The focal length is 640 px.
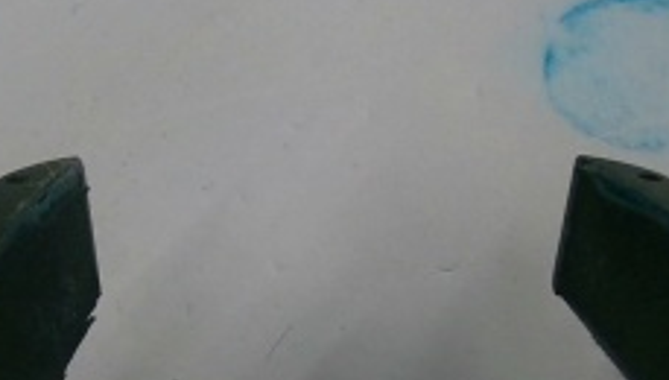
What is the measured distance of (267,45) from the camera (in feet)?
0.60

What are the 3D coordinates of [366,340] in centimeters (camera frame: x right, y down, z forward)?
(0.6, 3.1, 12.9)

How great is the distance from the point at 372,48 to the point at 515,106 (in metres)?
0.04

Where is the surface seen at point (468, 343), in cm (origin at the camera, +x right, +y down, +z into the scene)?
(2.6, 3.0, 12.5)

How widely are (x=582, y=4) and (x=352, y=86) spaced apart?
0.06 m

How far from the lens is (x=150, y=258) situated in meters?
0.15

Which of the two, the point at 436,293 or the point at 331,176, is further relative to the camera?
the point at 331,176

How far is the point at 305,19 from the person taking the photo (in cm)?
18.5

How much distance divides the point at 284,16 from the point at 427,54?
0.04 meters

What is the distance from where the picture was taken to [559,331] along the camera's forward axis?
0.12 metres

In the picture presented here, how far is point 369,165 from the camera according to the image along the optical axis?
153mm

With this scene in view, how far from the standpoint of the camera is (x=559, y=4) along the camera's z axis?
0.557 feet

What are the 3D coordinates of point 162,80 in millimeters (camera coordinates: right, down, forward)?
(-50, -31, 183)

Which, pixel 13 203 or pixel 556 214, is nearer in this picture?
pixel 13 203

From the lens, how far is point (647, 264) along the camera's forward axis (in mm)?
86

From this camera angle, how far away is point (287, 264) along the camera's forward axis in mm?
142

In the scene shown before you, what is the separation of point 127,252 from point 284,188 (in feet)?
0.14

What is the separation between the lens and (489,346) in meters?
0.12

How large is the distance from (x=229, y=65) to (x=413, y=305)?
89 millimetres

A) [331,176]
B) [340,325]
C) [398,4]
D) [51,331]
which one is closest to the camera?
[51,331]

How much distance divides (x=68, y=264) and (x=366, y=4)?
0.12 meters

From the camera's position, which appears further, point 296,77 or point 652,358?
point 296,77

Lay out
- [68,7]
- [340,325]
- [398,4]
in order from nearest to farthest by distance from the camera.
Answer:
1. [340,325]
2. [398,4]
3. [68,7]
